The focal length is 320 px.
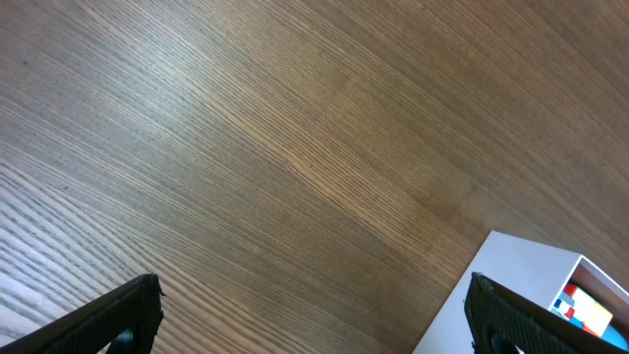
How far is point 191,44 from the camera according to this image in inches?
10.26

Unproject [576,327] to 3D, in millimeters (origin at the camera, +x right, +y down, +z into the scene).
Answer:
(52, 30, 63)

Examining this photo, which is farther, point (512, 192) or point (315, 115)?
point (512, 192)

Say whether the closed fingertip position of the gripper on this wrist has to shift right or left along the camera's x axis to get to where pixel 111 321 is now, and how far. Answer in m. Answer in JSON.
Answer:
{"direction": "left", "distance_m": 0.046}

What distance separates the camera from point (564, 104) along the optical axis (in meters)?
0.338

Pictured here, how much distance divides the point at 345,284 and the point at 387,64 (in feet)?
0.681

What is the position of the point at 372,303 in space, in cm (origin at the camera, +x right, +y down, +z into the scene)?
(5.4, 11.9, 30.1)

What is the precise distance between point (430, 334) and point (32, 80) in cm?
40.1

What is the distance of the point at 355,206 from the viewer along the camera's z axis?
29.4 centimetres

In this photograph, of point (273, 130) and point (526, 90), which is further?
point (526, 90)

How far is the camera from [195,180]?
26.4 cm

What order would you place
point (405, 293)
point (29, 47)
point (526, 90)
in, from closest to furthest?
point (29, 47) → point (405, 293) → point (526, 90)

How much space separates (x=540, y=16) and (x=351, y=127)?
0.240 metres

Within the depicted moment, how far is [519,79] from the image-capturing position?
326 mm

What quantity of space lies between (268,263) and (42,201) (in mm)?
182

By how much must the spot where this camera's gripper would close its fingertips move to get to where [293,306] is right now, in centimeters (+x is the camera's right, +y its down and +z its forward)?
(-1.9, 8.1, 19.0)

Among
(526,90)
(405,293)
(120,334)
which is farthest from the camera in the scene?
(526,90)

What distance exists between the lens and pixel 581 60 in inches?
13.42

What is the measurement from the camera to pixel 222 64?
10.47 inches

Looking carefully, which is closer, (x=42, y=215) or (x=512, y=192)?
(x=42, y=215)

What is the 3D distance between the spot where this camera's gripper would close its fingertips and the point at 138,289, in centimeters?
4.8

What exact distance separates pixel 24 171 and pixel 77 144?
0.042 m

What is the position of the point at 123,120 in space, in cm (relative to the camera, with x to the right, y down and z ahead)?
(-15.3, -4.6, 25.2)

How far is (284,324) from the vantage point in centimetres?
28.4

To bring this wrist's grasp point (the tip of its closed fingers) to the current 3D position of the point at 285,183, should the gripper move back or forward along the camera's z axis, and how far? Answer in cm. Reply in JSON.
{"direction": "forward", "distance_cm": 18.5}

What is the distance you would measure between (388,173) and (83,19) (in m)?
0.279

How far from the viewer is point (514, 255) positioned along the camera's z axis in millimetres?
282
